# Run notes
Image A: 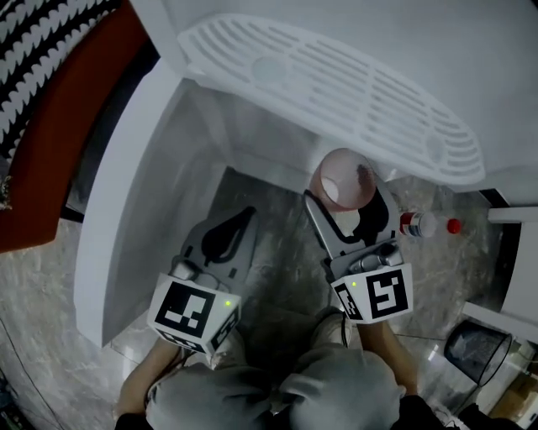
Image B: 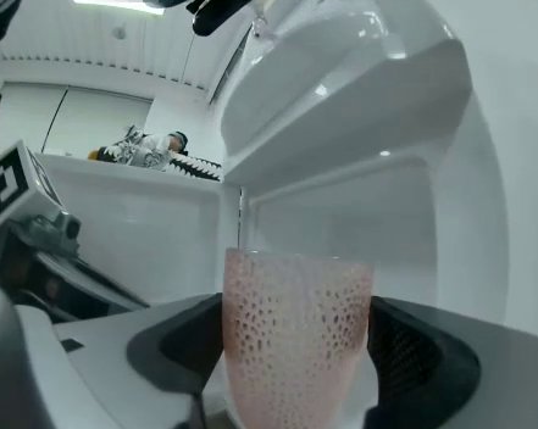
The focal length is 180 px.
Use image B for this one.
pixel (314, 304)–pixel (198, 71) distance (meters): 3.3
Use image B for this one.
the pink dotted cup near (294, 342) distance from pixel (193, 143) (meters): 3.1
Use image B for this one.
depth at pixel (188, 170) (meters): 0.5
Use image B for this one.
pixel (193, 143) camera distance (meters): 2.7
